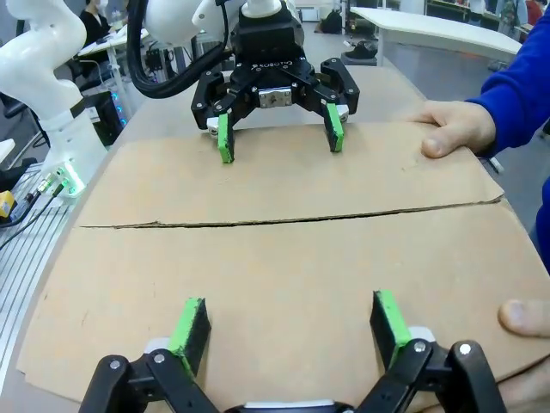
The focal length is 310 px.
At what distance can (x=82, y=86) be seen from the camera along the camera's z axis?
2024 millimetres

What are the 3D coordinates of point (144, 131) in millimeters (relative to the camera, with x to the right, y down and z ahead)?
(-240, -152, 524)

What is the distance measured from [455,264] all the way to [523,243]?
0.200ft

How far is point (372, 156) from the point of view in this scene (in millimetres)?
249

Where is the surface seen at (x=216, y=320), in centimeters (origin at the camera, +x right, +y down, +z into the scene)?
(-2.8, 5.1, 14.2)

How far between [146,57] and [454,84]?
300.8 centimetres

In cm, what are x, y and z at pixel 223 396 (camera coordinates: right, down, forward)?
(-2.2, 7.7, 11.5)

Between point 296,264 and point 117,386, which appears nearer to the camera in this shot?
point 117,386

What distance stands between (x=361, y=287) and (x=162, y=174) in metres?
0.18

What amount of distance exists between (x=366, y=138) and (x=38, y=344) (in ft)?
0.96

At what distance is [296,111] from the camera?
525 millimetres

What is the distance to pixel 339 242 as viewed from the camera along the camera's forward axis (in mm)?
174

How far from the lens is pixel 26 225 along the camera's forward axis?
1.686ft

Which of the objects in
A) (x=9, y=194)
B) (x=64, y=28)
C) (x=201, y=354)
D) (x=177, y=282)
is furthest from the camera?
(x=9, y=194)

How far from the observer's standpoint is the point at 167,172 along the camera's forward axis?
247mm

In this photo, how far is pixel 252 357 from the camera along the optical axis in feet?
0.42

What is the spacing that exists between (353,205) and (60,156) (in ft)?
2.09

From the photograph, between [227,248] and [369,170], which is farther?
[369,170]

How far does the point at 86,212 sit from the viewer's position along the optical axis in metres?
0.20

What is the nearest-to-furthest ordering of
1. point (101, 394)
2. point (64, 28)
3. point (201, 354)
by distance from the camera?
point (101, 394), point (201, 354), point (64, 28)

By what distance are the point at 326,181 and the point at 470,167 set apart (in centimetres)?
13.2

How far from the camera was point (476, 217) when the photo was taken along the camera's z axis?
0.18m

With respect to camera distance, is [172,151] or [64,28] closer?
[172,151]
